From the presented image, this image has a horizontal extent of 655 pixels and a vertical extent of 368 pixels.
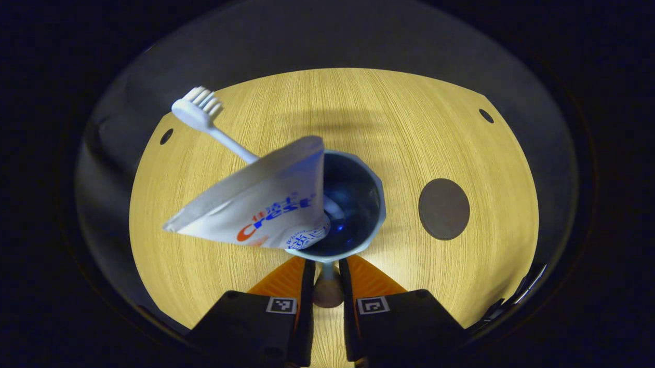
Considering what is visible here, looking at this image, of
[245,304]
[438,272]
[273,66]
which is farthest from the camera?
[273,66]

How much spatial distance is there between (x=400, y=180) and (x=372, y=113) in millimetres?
166

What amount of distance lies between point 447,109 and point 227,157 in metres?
0.550

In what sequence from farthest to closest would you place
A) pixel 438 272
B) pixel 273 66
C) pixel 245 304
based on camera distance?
pixel 273 66
pixel 438 272
pixel 245 304

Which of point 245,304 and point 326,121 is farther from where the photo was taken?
point 326,121

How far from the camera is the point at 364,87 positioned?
33.1 centimetres

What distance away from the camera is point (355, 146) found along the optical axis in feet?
0.925

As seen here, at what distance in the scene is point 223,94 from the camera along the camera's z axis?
34.4 centimetres

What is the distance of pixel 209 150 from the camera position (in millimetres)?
303

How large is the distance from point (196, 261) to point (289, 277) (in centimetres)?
28.8

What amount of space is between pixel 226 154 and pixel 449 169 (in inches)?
17.77

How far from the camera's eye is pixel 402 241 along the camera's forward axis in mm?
225

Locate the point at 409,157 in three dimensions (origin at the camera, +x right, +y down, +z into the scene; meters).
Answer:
(0.147, -0.055, 0.269)

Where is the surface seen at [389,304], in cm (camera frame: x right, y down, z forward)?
(3.3, 7.0, 5.9)

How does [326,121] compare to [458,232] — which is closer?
[458,232]

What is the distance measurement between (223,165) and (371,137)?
295mm

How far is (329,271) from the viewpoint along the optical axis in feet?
0.334

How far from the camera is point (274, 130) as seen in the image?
1.009ft

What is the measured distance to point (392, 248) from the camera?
222mm

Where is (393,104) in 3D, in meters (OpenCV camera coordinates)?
(0.148, -0.203, 0.313)

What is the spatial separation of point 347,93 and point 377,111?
90 mm

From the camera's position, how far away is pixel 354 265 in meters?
0.109

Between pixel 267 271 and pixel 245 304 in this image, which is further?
pixel 267 271
